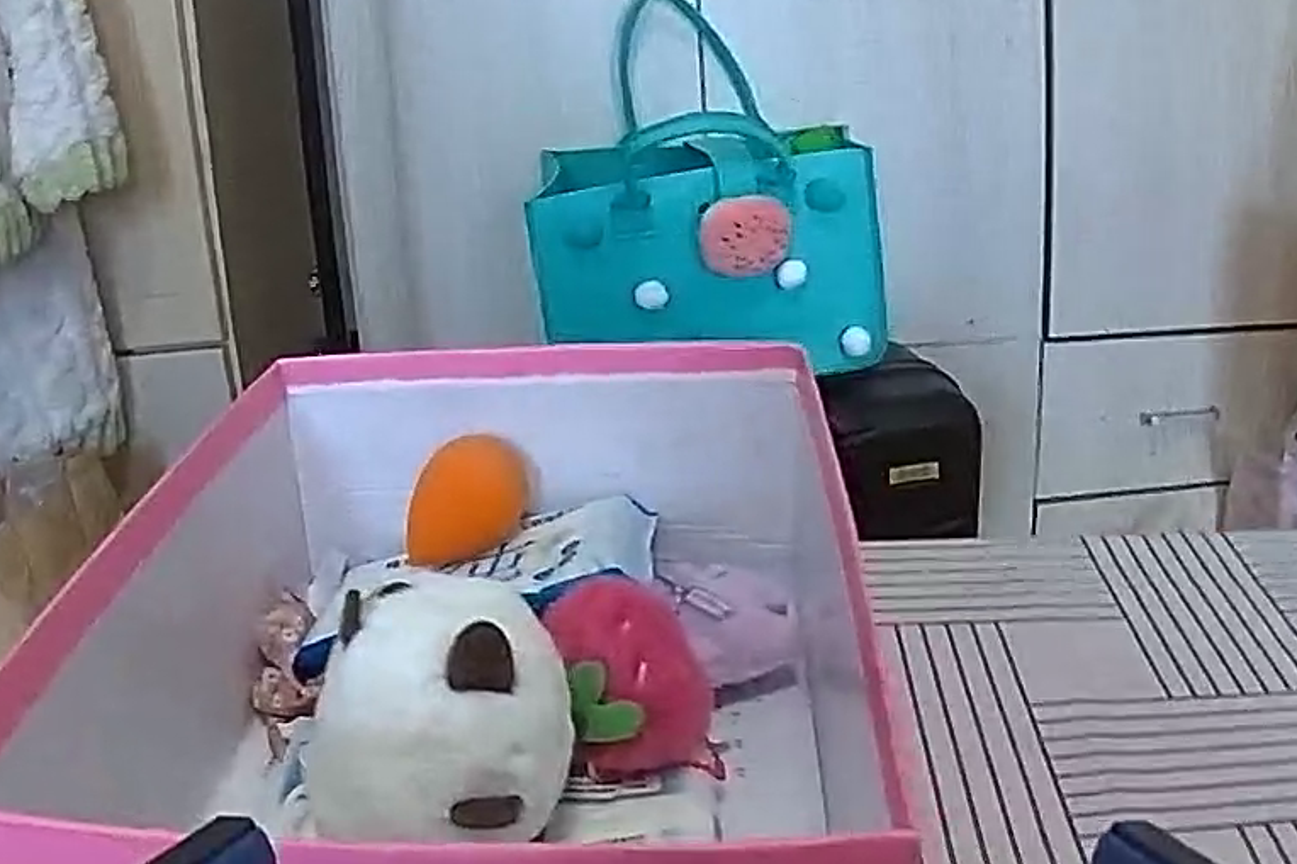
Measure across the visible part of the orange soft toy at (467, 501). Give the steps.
True span ≈ 4.6 cm
Edge pixels: (408, 501), (530, 501)
Span in pixels = 530 - 408 = 122 px
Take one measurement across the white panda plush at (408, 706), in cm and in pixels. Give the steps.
True span ≈ 6.4 cm
Edge pixels: (318, 706), (569, 706)
Span in pixels = 569 - 318 = 251 px
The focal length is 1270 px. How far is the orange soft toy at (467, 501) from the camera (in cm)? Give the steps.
Distance from the camera = focal length * true span / span in pixels = 1270 * 4.6 / 122 = 47.9 cm
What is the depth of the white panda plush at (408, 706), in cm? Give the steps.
Distance from the camera = focal length * true span / span in pixels = 1270 * 6.4 / 251 = 32.4 cm
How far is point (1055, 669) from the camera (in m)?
0.464
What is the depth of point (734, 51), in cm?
115.3
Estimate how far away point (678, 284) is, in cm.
105.6
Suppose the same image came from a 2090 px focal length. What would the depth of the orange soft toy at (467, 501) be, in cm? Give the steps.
Distance from the camera = focal length * true span / span in pixels = 2090 * 4.6 / 122 = 78.8 cm
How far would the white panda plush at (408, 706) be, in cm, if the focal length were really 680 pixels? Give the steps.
Distance from the camera = focal length * true span / span in pixels = 680 * 6.4 / 251 = 17.3 cm
